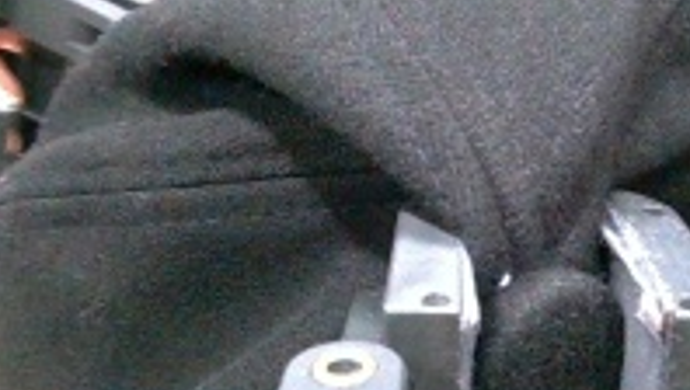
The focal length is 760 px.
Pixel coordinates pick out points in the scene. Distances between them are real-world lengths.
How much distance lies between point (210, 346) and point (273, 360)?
0.042ft

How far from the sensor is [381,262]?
10.7 cm

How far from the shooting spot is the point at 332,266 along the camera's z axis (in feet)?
0.364

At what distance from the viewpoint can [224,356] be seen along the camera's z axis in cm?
11.4

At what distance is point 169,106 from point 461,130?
0.048 m

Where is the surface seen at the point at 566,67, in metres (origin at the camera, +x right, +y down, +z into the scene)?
(0.030, -0.017, 0.100)

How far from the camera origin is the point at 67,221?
112 mm

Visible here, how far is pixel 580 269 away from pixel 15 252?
78 mm

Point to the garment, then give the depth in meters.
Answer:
(468,88), 0.098 meters

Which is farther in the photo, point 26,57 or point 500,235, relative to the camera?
point 26,57

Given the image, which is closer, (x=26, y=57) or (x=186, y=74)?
(x=186, y=74)

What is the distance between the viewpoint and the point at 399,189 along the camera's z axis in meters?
0.108

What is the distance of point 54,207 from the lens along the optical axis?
112 mm

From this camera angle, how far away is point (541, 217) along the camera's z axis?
0.092 m

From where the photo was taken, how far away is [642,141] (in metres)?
0.106

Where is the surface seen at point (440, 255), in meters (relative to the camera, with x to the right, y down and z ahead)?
(0.011, 0.007, 0.088)

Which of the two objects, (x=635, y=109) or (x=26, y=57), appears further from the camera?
(x=26, y=57)
